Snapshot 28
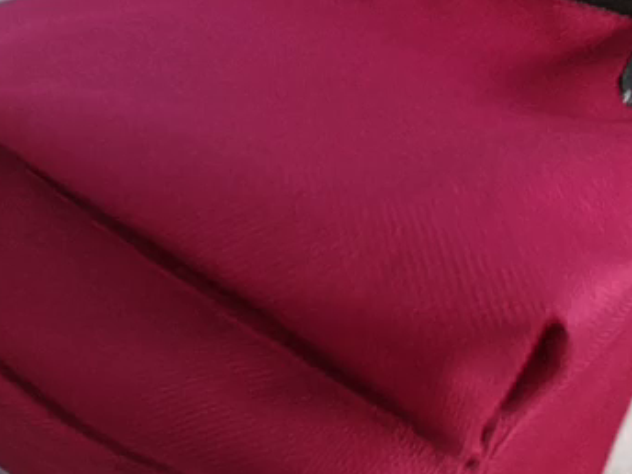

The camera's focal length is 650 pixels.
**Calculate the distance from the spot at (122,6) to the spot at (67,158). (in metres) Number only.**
0.081

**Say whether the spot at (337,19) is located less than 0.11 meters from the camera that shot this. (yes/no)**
No

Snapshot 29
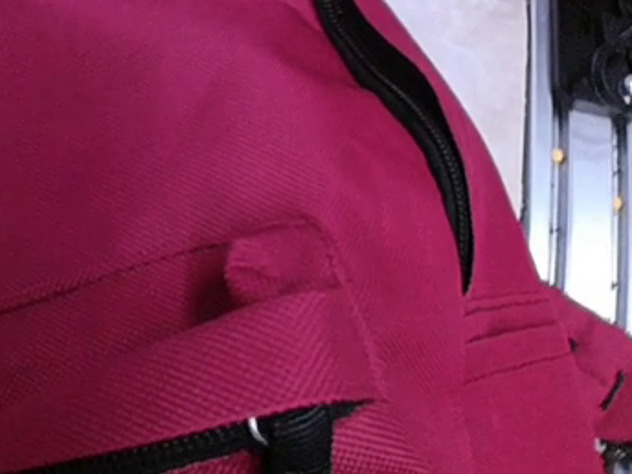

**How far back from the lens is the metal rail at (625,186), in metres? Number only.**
0.265

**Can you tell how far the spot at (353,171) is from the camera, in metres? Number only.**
0.135

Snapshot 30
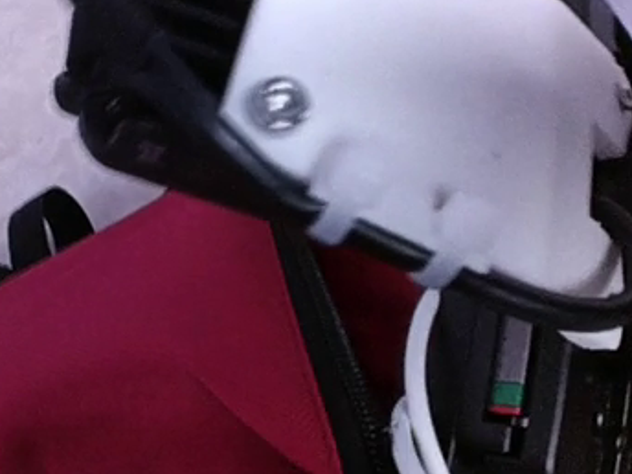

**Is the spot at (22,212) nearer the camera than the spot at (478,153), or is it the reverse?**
spot at (478,153)

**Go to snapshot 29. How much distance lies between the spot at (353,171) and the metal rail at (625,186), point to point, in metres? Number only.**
0.184

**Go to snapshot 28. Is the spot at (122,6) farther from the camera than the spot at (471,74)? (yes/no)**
Yes

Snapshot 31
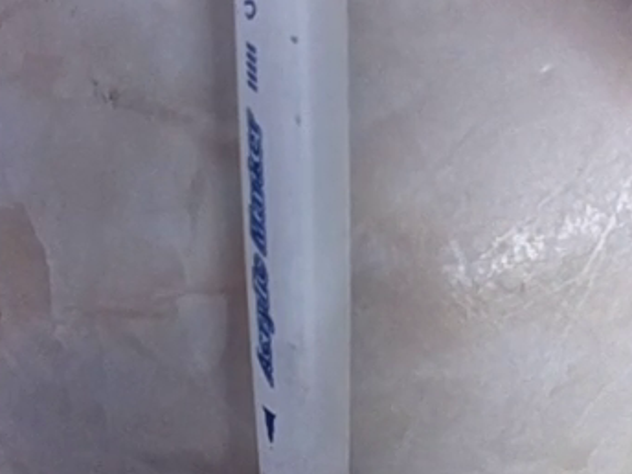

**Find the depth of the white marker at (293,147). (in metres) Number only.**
0.068

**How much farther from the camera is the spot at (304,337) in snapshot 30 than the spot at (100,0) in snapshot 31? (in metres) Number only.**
0.076

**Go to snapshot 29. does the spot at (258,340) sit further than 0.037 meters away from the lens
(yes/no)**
Yes

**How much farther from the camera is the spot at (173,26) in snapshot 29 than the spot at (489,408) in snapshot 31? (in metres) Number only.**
0.054

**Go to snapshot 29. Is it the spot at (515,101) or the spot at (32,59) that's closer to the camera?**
spot at (32,59)

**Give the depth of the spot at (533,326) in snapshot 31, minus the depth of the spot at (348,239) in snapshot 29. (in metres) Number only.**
-0.037

